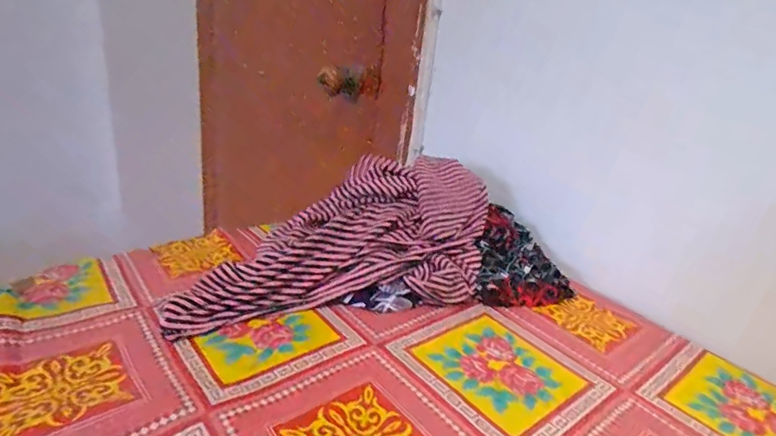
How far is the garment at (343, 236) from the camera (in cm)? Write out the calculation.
Opposite edges: (157, 310), (479, 269)
Real size ≈ 34.9 cm
Apparent size = √((479 - 157)² + (310 - 269)²) = 325 px
Focal length ≈ 470 px
Distance from the camera = focal length · real size / apparent size = 470 · 34.9 / 325 = 50.5 cm
